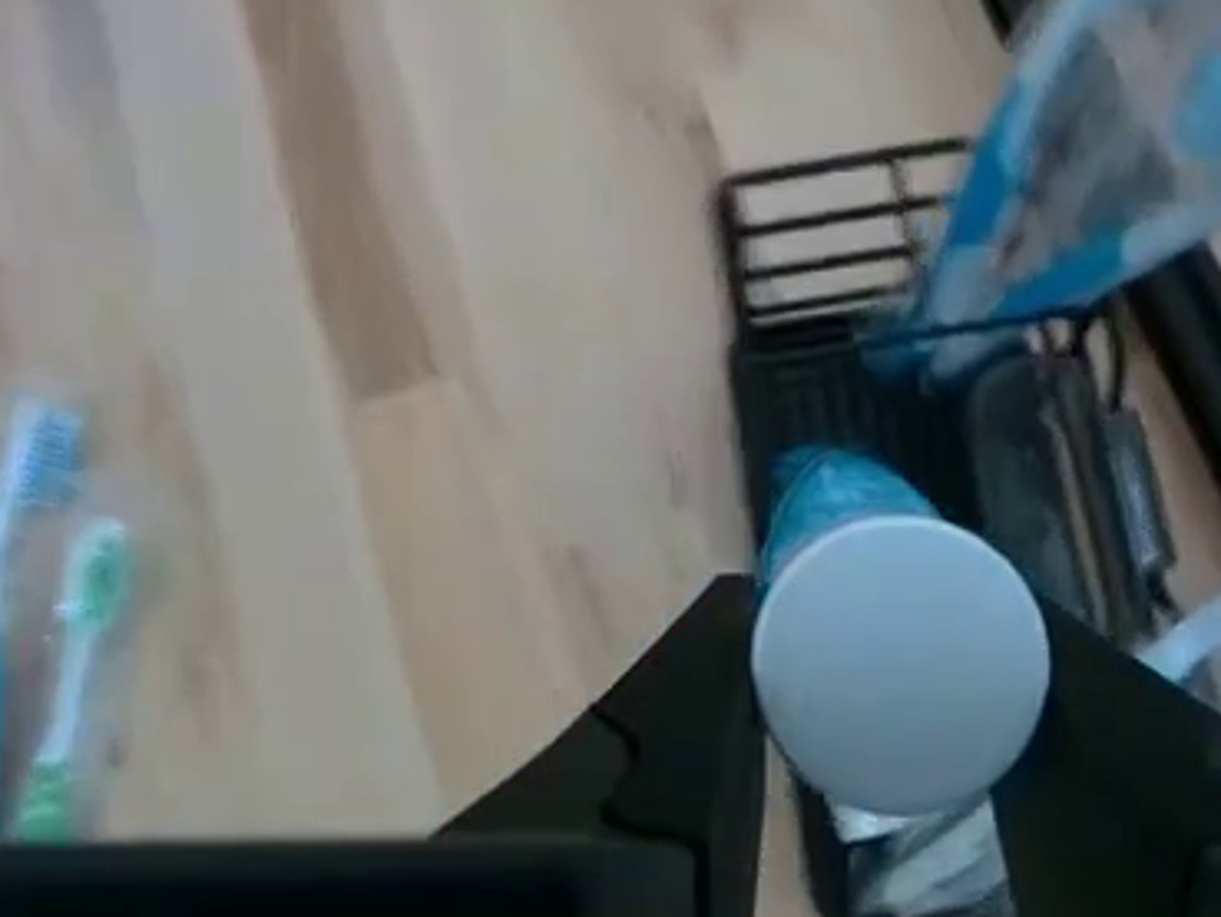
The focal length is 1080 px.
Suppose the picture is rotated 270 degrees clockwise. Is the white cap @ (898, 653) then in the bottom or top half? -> top
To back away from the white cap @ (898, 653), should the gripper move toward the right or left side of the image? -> left
